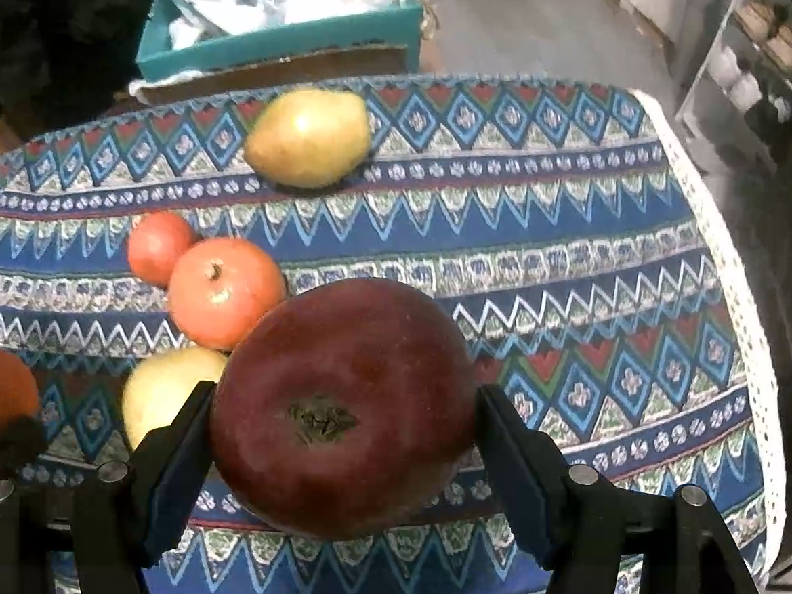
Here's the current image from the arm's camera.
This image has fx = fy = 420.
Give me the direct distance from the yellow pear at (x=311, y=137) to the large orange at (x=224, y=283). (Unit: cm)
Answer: Roughly 10.0 centimeters.
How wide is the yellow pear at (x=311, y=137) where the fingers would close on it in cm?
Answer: Roughly 7.3 centimeters.
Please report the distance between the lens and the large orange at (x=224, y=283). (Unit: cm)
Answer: Roughly 19.9 centimeters.
